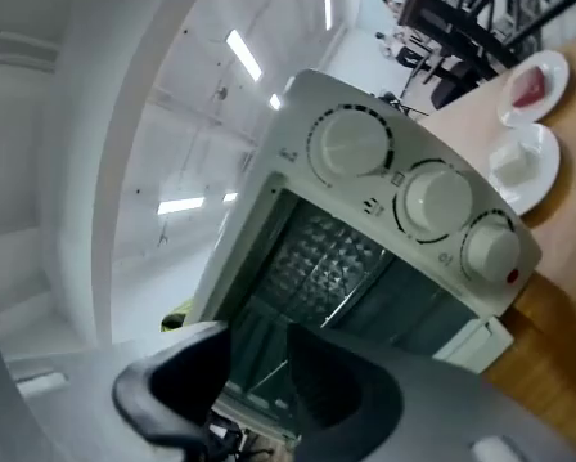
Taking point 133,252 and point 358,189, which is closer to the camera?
point 358,189

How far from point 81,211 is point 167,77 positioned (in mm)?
2225

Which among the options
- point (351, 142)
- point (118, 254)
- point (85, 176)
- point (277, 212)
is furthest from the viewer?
point (118, 254)

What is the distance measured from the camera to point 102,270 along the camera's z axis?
1212mm

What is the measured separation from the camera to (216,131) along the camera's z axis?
354.9 centimetres

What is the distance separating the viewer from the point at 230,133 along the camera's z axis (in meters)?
3.987

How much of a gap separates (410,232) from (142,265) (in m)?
4.039

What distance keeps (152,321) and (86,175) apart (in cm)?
240.8

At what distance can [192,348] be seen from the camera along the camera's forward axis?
0.063 meters

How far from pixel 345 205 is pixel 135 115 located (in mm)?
1443

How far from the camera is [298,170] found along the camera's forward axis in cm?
12.5

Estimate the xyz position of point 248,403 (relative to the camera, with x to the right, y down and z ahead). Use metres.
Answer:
(-0.054, 0.285, 0.253)

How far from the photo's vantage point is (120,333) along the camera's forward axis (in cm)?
185.9

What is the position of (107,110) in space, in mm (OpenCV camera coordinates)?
(-1022, -723, 722)

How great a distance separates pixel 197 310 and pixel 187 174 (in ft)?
13.004

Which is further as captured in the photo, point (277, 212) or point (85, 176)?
point (85, 176)

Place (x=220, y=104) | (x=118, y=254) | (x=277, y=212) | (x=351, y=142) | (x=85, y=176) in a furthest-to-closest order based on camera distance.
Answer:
(x=220, y=104) > (x=118, y=254) > (x=85, y=176) > (x=277, y=212) > (x=351, y=142)

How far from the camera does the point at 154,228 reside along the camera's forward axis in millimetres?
3255

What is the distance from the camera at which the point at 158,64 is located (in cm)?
81.4

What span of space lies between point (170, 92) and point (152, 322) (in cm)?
344.8

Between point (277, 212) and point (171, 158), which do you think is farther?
point (171, 158)

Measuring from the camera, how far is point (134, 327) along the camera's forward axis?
2.073m

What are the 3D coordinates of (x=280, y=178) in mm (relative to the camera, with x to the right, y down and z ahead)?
(-4, -36, 131)
